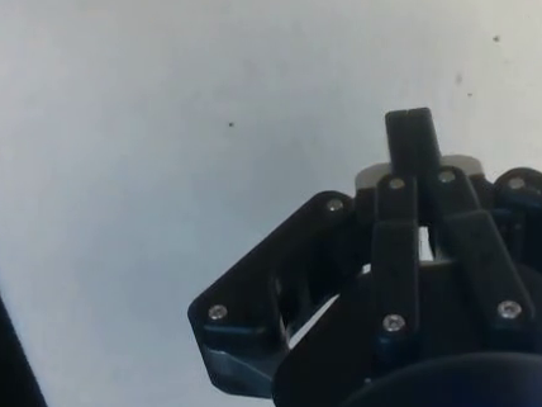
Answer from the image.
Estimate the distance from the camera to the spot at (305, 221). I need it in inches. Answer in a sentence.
The depth of the spot at (305, 221) is 7.3 in.
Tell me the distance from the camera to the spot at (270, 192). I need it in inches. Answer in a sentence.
From where the picture was taken, the spot at (270, 192) is about 16.3 in away.
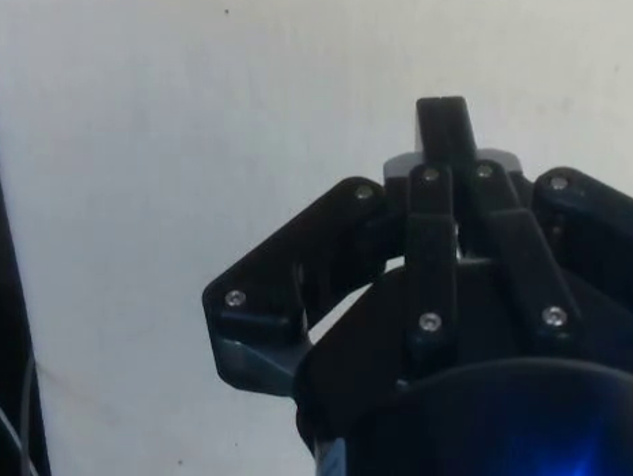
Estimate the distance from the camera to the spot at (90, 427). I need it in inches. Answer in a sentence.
The depth of the spot at (90, 427) is 29.0 in.
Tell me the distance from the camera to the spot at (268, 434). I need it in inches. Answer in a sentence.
From where the picture was taken, the spot at (268, 434) is about 28.2 in away.
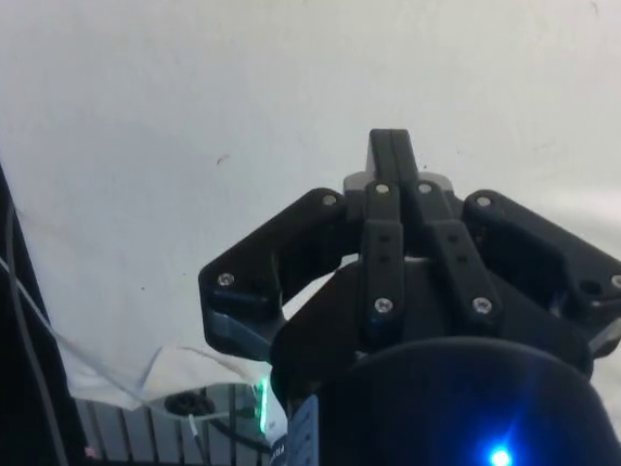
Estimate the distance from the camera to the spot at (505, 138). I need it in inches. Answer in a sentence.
The depth of the spot at (505, 138) is 24.4 in.
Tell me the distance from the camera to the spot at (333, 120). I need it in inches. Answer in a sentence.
From where the picture was taken, the spot at (333, 120) is about 24.1 in away.
